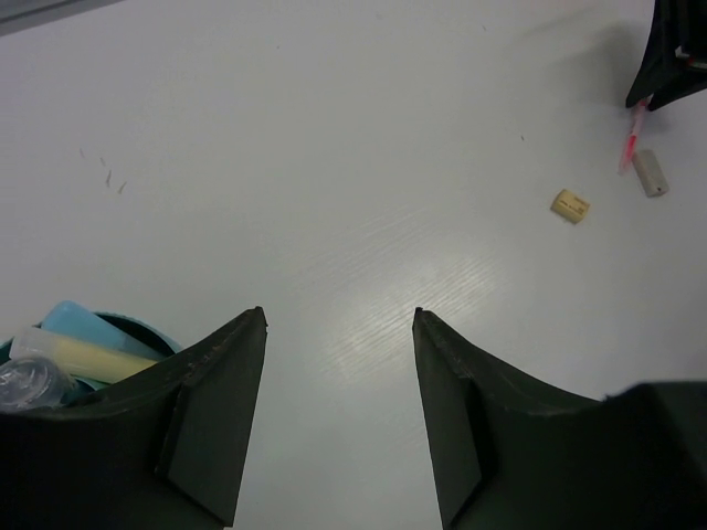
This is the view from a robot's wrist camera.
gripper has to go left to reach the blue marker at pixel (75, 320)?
Yes.
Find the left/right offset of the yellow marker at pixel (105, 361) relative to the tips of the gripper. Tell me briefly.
For the yellow marker at pixel (105, 361): 14.9 cm left.
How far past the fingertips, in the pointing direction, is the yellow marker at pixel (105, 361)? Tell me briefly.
4.5 cm more.
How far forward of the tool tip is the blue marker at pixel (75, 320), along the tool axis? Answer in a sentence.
The blue marker at pixel (75, 320) is 6.4 cm ahead.
